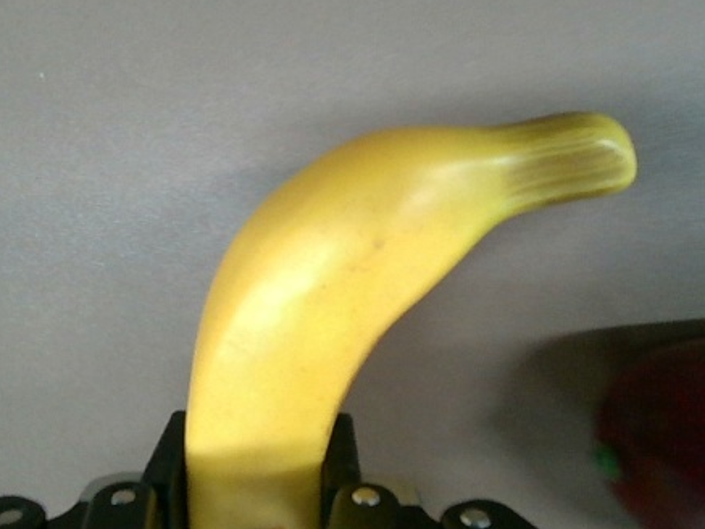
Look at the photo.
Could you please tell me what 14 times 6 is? It is 84.
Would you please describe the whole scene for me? A yellow banana, possibly artificial, stands out against a plain grey surface, with its lower part between the black gripper fingers at the bottom. At the right edge, a dark red, rounded object with a small green spot is partly in view, in shadow.
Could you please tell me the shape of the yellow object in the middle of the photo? It is long and curved, narrowing to a stubby, rounded stem end at the upper right.
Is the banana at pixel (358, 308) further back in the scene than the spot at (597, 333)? No
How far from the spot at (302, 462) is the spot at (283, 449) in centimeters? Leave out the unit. 0.5
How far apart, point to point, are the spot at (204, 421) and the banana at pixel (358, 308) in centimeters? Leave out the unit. 3.9
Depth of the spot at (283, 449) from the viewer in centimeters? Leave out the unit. 12.6
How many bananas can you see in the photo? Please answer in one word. One
